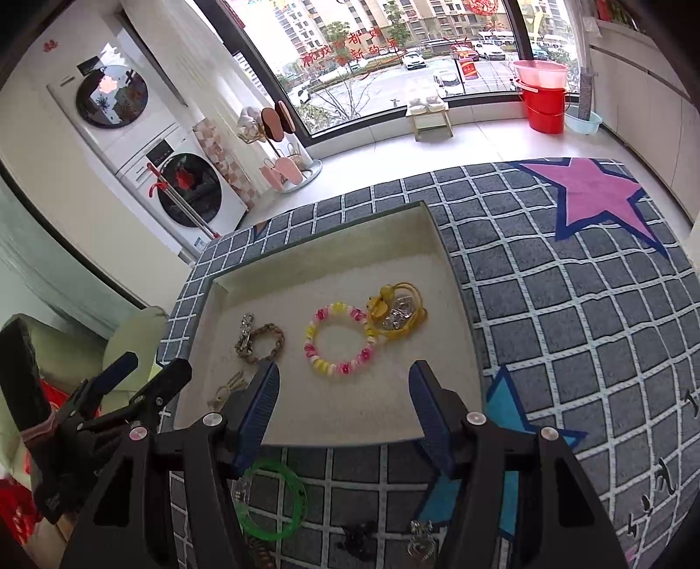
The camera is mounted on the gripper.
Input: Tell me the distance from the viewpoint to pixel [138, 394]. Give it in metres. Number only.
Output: 0.12
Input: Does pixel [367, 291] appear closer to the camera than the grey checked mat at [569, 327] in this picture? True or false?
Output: False.
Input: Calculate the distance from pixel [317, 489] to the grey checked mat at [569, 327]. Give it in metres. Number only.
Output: 0.23
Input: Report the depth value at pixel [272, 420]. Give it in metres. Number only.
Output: 0.22
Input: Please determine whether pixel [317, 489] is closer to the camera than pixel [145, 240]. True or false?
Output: True.
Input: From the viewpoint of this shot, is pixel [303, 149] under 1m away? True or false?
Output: False.
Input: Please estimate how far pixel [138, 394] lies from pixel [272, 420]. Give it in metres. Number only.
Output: 0.12
